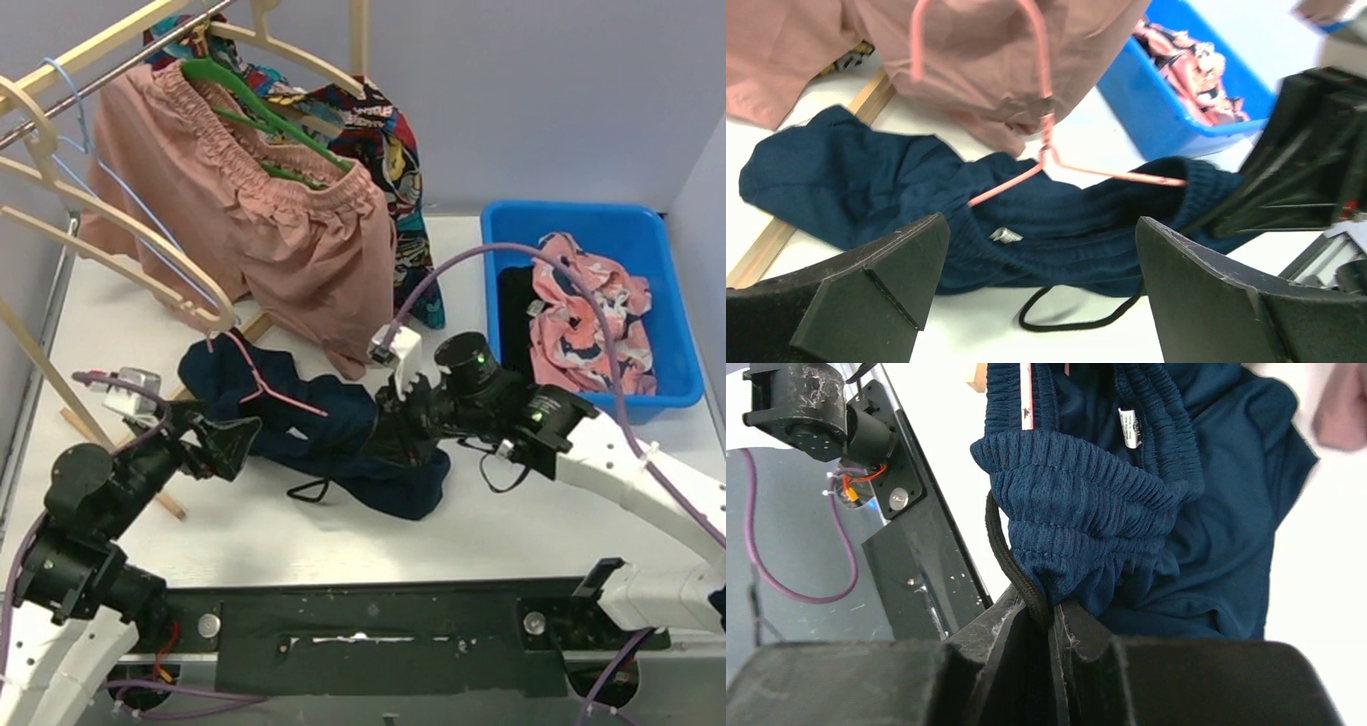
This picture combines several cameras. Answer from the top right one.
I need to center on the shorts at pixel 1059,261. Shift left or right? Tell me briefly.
The shorts at pixel 1059,261? right.
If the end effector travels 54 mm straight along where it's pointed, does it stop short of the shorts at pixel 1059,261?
No.
